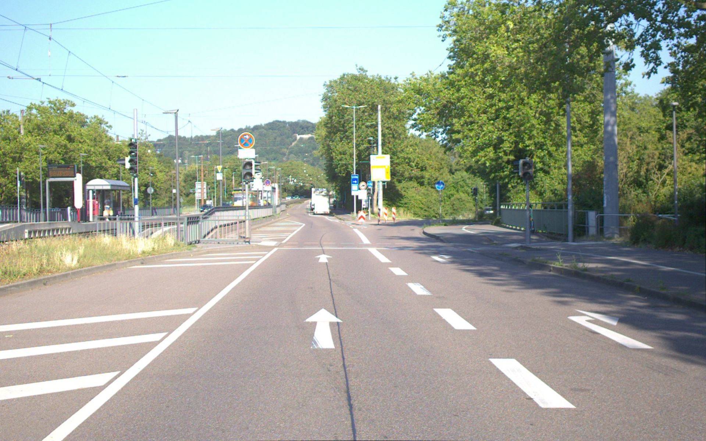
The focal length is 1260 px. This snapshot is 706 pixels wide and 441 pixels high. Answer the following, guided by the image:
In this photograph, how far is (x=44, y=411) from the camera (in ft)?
29.6

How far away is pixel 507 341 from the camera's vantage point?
13.8 meters

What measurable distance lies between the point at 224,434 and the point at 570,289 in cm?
1399

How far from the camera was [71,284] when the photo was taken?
70.8ft

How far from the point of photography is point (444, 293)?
814 inches

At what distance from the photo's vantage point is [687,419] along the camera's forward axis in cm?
889

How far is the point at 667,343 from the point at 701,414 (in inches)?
180

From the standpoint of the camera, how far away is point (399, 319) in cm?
1622

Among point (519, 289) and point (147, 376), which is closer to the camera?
point (147, 376)

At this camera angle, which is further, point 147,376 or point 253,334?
point 253,334

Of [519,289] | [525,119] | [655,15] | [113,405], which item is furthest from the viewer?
[525,119]

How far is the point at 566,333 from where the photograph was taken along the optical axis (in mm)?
14658

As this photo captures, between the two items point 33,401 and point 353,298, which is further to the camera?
point 353,298

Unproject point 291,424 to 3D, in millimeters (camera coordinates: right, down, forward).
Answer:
(-406, 1413, 8583)

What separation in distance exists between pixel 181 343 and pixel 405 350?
2.45 m

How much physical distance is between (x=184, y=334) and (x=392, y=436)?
6.39 metres

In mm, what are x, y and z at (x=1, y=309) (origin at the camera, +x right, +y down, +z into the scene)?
(-4719, 1256, 17037)

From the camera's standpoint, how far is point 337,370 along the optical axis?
1135 cm

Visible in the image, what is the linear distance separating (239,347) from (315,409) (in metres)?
3.99

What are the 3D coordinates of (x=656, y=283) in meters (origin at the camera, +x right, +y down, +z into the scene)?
(5.22, 1.14, 21.48)

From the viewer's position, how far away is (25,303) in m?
18.0

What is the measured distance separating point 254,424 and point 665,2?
23045 mm

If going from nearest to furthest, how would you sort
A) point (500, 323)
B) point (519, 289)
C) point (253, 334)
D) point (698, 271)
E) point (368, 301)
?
point (253, 334) → point (500, 323) → point (368, 301) → point (519, 289) → point (698, 271)
